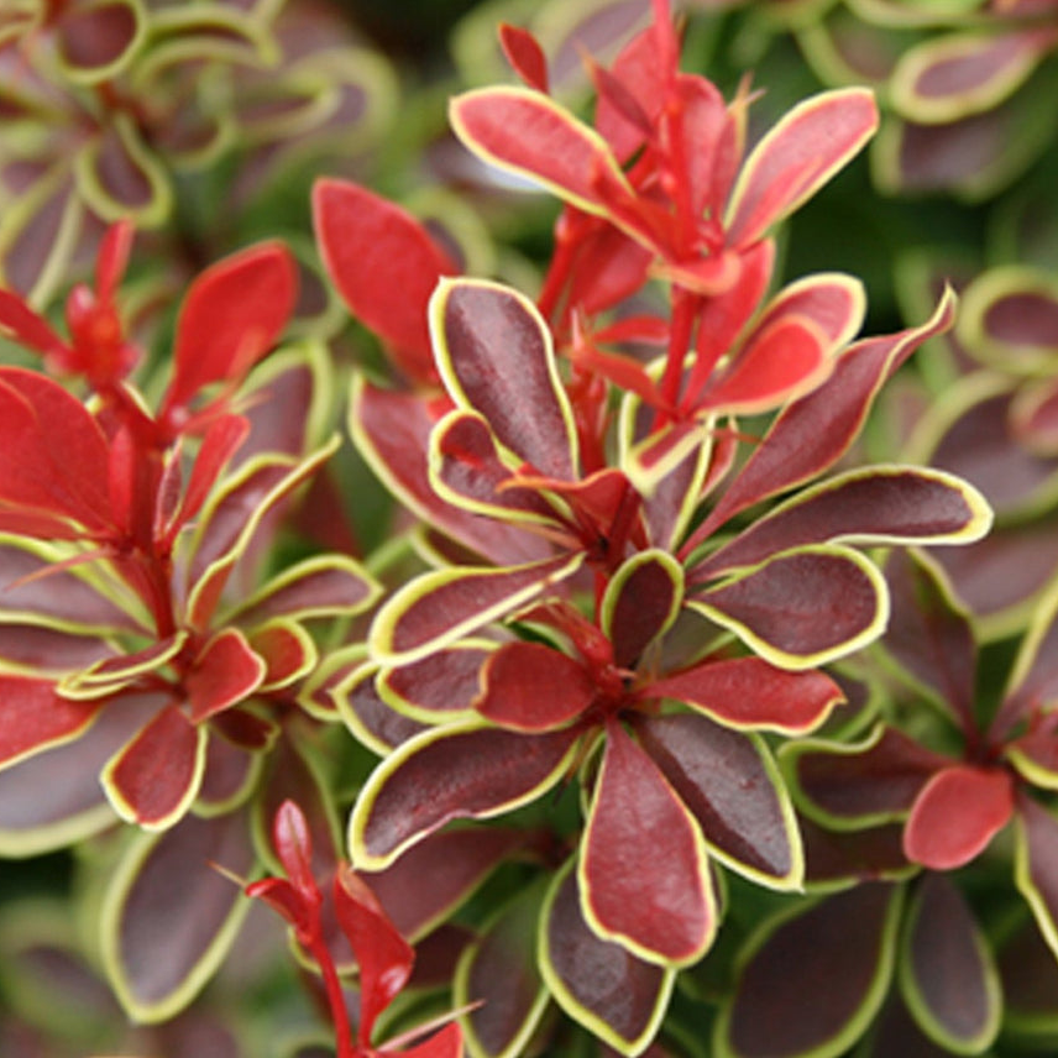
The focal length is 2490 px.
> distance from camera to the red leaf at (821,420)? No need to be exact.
Maybe 191 mm.
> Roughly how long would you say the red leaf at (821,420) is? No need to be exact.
Roughly 28 mm at its longest.
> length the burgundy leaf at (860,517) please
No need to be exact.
It's about 23 mm long.
